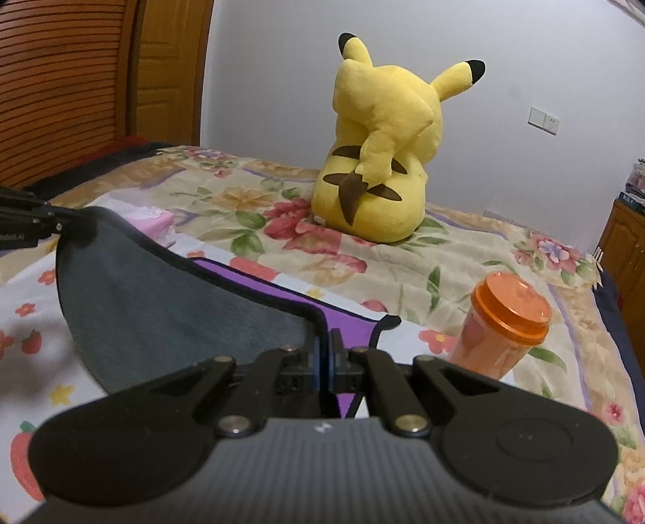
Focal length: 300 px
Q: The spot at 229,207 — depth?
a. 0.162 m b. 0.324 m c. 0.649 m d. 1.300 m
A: c.
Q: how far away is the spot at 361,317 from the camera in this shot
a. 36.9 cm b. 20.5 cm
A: a.
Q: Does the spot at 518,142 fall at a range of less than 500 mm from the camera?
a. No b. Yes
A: a.
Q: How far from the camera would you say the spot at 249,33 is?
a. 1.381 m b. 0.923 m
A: a.
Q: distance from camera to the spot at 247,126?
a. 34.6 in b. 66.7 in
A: b.
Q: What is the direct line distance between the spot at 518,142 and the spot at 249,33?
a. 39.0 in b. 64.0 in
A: b.
